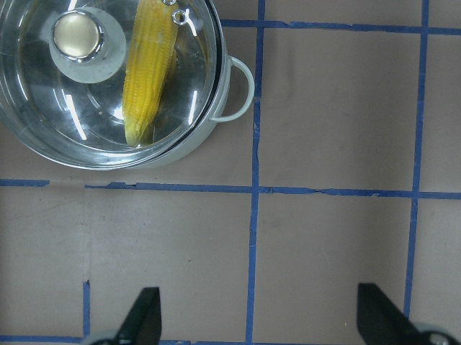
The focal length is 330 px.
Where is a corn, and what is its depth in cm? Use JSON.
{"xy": [154, 30], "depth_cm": 38.2}
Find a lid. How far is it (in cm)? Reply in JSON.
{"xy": [141, 90], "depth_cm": 38.6}
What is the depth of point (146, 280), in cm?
49.7
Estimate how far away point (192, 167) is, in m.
0.487
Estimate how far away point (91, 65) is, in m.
0.302
